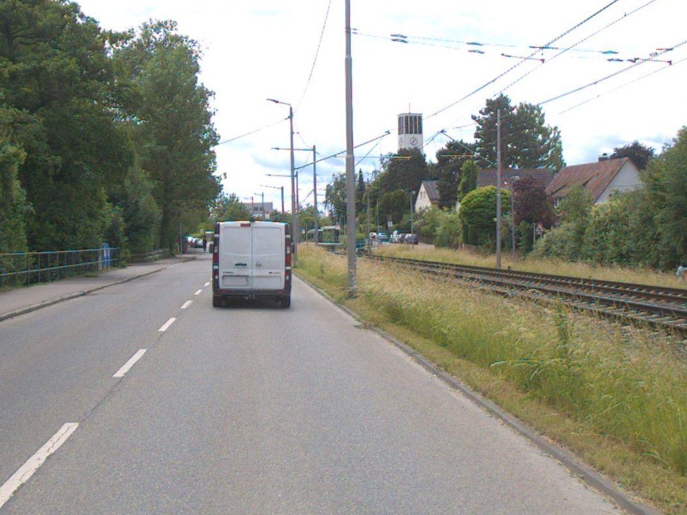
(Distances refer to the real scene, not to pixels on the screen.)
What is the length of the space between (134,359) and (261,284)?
9733 millimetres

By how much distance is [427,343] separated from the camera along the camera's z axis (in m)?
15.3

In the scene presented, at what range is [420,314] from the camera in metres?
17.4

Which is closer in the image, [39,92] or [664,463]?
[664,463]

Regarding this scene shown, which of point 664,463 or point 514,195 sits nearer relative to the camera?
point 664,463

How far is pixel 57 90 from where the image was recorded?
44392 mm

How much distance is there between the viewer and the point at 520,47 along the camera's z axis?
2643 cm

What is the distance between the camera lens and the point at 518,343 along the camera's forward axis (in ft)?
37.6

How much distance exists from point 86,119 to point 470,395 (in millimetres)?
42400

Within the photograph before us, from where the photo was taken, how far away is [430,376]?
482 inches

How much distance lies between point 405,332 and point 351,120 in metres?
9.79

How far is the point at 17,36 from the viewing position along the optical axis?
151 ft

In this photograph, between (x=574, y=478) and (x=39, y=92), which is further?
(x=39, y=92)

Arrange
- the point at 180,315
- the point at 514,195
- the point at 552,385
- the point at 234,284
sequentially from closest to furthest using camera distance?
1. the point at 552,385
2. the point at 180,315
3. the point at 234,284
4. the point at 514,195

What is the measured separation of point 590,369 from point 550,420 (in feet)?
2.35

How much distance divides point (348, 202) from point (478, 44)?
4.99 metres

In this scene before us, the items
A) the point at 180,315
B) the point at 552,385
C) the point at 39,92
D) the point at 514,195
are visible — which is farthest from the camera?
the point at 514,195

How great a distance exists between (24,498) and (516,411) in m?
4.86

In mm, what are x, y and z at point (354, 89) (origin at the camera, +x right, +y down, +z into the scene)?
(284, -4002, 26002)

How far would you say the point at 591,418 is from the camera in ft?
29.3

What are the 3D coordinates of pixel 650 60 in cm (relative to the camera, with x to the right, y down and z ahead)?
(770, -471, 2669)

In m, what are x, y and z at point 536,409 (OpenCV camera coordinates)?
(1.70, 1.28, 9.36)

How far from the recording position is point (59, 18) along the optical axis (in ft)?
146
